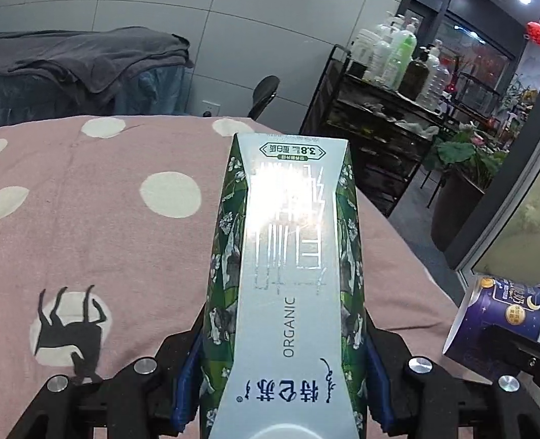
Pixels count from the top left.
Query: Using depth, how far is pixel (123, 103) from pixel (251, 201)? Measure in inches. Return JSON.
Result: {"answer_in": 32.0}
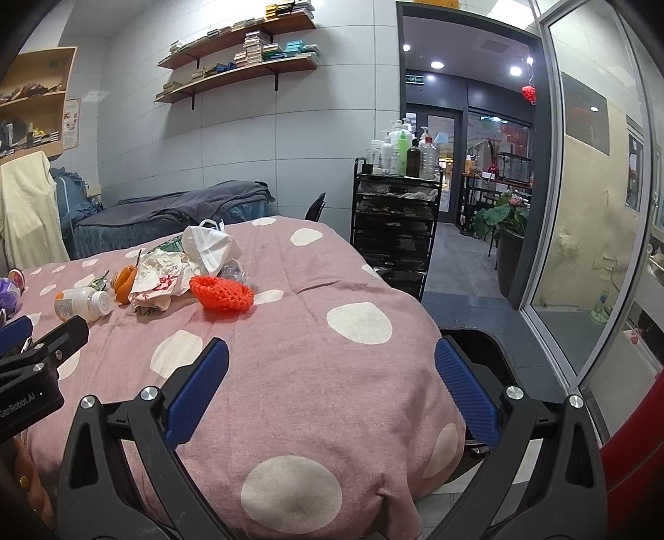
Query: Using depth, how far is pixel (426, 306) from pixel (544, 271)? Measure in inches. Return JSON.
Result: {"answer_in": 34.0}
